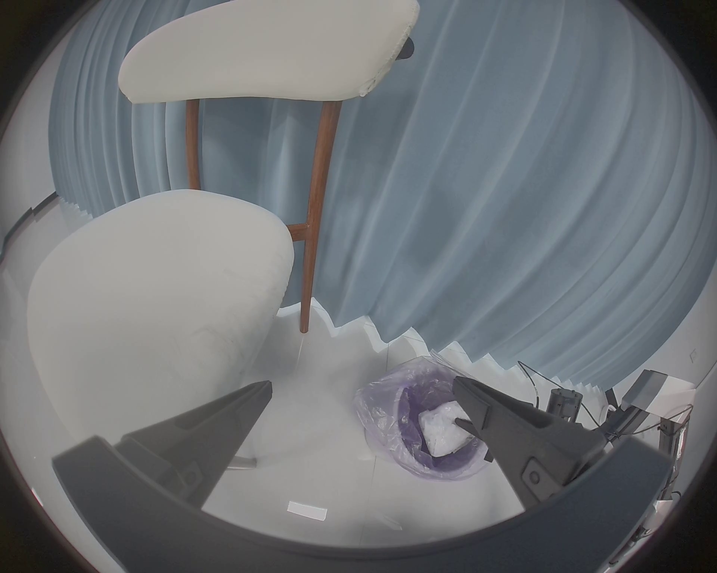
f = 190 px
Which is nearer to the camera, would you say: the surface at <366, 362> or the surface at <341, 177>? Reply in plain English.
The nearer one is the surface at <341, 177>.
Which is nearest the camera out of the surface at <284, 434> and the surface at <525, 312>? Reply in plain English.
The surface at <284, 434>, it seems.
How much more remote from the camera is the surface at <488, 213> than the surface at <193, 366>? Round it. Reply in plain English.
Depth difference is 0.29 metres.
What's the camera's distance to the surface at <367, 211>? Round it. Reply in plain English.
The depth is 0.37 metres.
Estimate the distance that separates the surface at <341, 177> and the surface at <284, 434>. Round it. Reply in plain English.
I get 0.63 metres.
